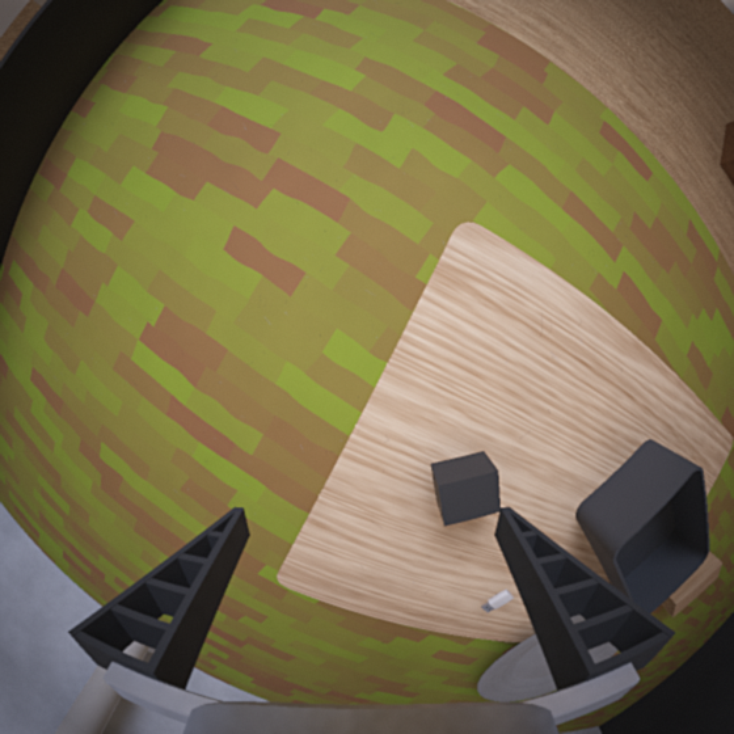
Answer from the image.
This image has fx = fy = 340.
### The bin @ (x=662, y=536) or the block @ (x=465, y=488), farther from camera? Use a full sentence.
In this photo, of the bin @ (x=662, y=536) and the block @ (x=465, y=488), the more distant one is the bin.

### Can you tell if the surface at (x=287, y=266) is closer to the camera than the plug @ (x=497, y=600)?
Yes.

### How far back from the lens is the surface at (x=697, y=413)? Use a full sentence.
The surface at (x=697, y=413) sits 9.0 inches from the camera.

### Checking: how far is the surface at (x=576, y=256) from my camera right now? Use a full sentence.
From the lens, the surface at (x=576, y=256) is about 8.3 inches away.

